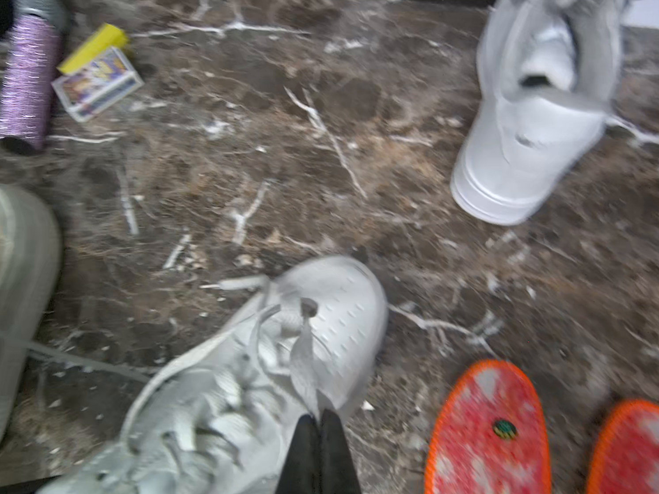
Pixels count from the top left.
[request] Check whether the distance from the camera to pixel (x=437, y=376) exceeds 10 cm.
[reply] Yes
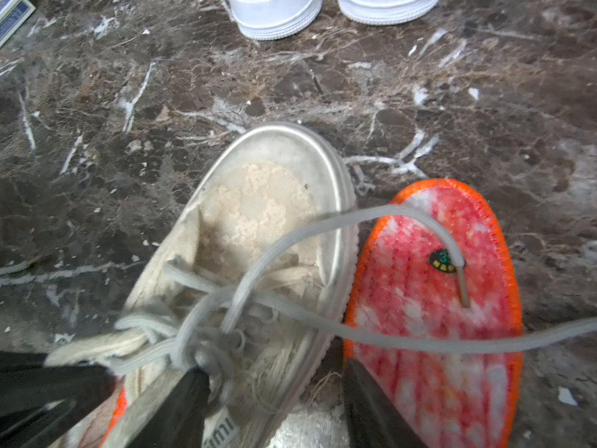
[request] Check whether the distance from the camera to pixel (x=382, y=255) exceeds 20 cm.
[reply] No
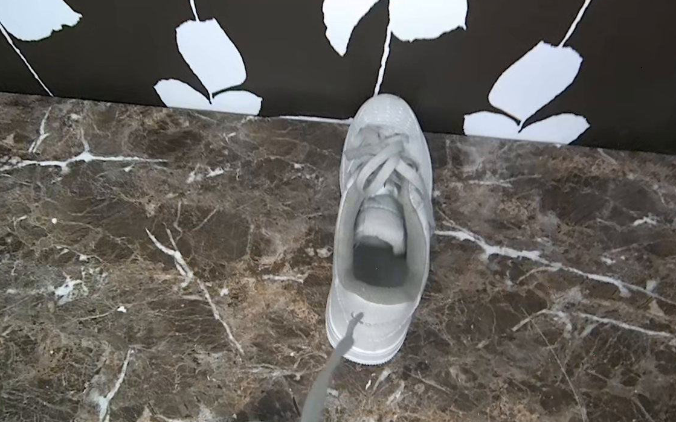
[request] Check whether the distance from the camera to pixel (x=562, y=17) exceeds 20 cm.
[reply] Yes
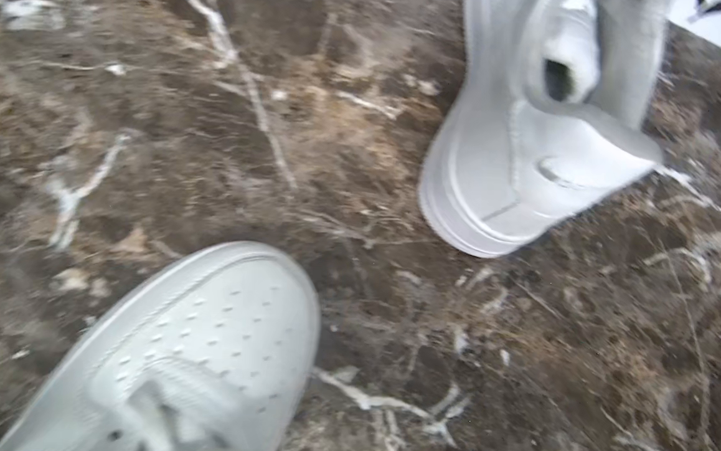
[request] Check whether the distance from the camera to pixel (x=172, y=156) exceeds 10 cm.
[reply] Yes
